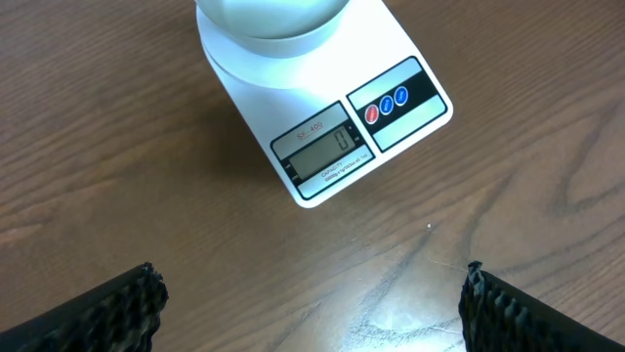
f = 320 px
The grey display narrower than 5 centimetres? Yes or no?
yes
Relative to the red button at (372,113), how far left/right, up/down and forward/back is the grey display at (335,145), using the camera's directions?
3.0 centimetres to the left, then 2.6 centimetres down, then 0.2 centimetres back
